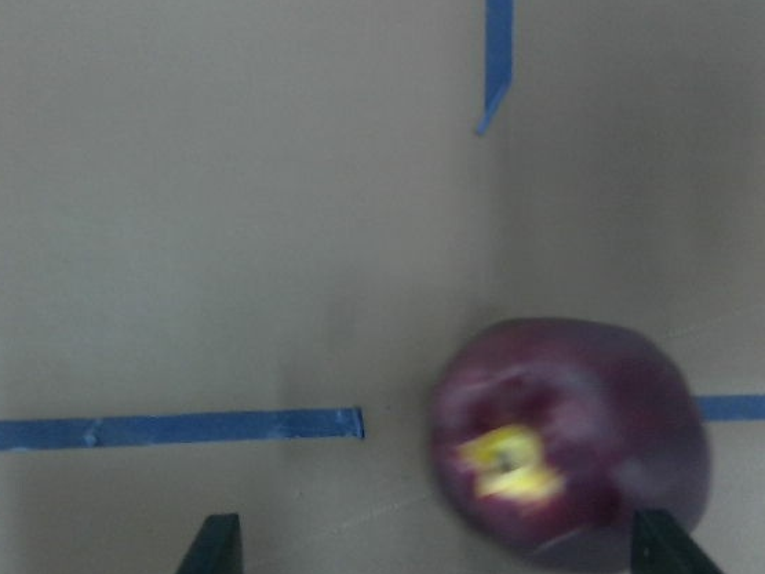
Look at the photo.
Give the along-axis distance from the fingertip plane to the red apple. Report lengths in centimetres. 3.3 centimeters more.
Q: lateral offset of the red apple from the end effector's fingertips. Report lengths in centimetres. Best guess: 2.9 centimeters to the right.
